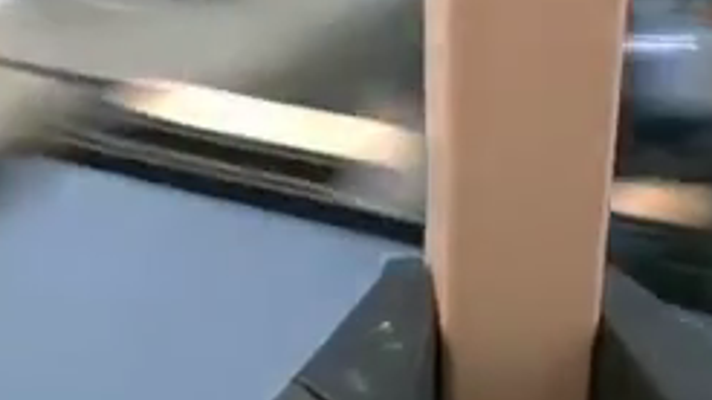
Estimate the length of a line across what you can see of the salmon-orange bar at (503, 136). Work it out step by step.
True size ~ 1.6 cm
Endpoints: (430, 135), (616, 138)
Size in the image = sqrt((616 - 430)**2 + (138 - 135)**2) = 186 px
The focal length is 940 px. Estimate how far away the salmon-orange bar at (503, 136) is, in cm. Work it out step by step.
Distance from the camera = focal length * true size / size in the image = 940 * 1.6 / 186 = 8.1 cm
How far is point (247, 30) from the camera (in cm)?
377.7
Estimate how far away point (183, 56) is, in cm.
349.2
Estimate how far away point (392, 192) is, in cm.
73.7
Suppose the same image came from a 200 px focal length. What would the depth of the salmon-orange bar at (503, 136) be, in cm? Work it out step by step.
Distance from the camera = focal length * true size / size in the image = 200 * 1.6 / 186 = 1.7 cm
